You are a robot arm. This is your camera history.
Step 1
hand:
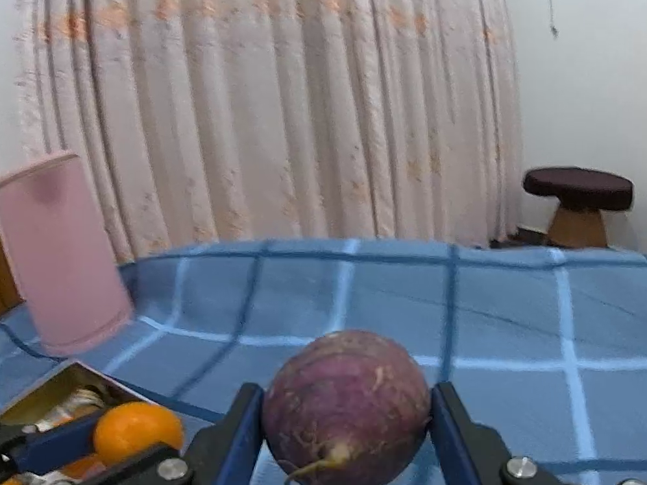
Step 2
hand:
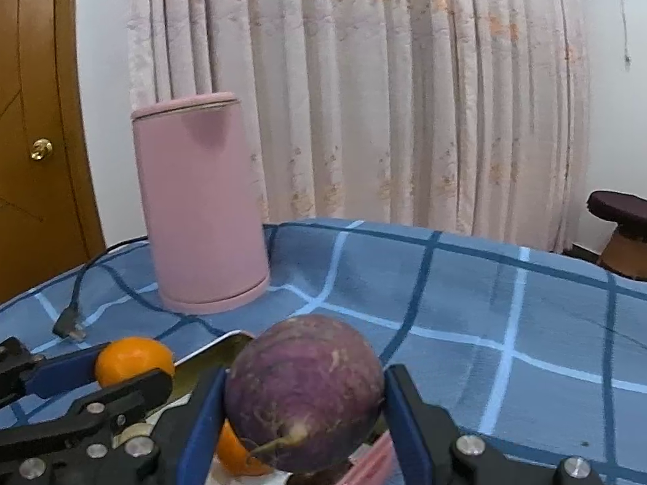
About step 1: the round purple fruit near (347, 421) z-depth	4 in
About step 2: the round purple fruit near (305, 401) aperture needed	2 in
